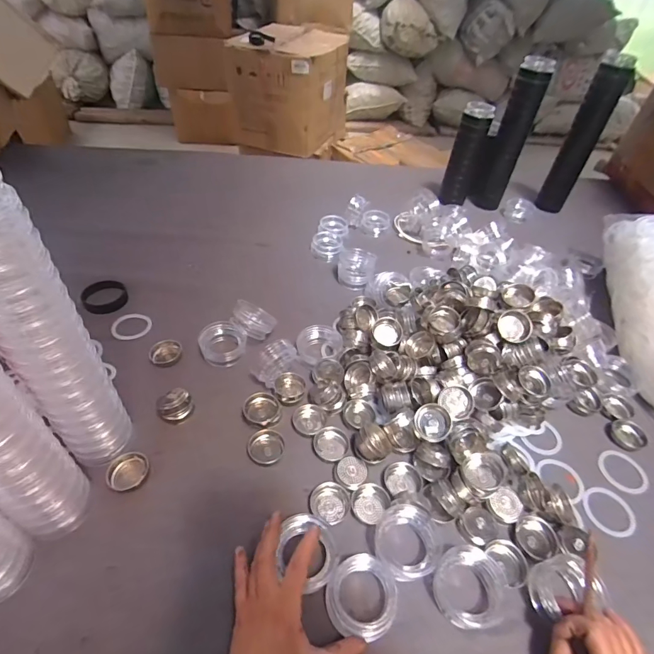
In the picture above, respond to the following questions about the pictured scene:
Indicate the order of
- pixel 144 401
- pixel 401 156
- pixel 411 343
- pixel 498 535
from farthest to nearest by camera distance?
pixel 401 156 > pixel 411 343 > pixel 144 401 > pixel 498 535

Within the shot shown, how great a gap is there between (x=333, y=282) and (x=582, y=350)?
425 mm

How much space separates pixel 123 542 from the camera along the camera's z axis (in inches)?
16.57

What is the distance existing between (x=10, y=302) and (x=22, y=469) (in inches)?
5.87

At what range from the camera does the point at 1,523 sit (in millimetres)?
362

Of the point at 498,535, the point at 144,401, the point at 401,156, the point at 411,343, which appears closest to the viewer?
the point at 498,535

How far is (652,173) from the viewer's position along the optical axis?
99.7 cm

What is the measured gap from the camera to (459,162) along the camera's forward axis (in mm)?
979

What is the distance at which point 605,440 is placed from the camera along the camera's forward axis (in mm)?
563

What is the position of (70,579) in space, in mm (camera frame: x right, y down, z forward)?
(-256, 252, 399)

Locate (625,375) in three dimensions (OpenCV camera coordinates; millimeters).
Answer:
(474, 77, 635)

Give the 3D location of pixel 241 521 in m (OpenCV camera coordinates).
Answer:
(-0.095, 0.215, 0.443)

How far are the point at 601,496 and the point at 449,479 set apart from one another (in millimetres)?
200

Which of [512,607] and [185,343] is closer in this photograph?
[512,607]

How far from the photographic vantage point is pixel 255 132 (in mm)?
2018

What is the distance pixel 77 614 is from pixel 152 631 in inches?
2.97

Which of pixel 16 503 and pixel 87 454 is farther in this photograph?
pixel 87 454

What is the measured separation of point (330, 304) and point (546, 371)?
355 millimetres

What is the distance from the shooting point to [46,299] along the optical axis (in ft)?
1.124

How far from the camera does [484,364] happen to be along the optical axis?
0.548 m

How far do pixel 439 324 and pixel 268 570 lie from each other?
0.384 meters

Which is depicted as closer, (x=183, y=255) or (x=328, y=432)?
(x=328, y=432)

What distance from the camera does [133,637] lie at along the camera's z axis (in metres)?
0.362
